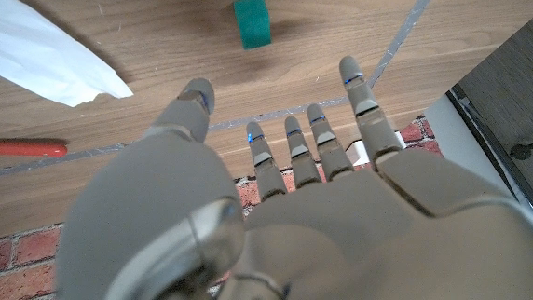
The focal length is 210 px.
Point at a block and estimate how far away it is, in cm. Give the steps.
Position in the image: (252, 21)
Edge pixels: (238, 26), (269, 18)
Size in pixels = √((269 − 238)² + (26 − 18)²) = 32 px
Physical size ≈ 2.6 cm
Distance = focal length × physical size / size in pixels = 210 × 2.6 / 32 = 17.1 cm
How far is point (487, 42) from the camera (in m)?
0.312
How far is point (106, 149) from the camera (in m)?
0.294
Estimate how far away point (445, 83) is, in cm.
39.3
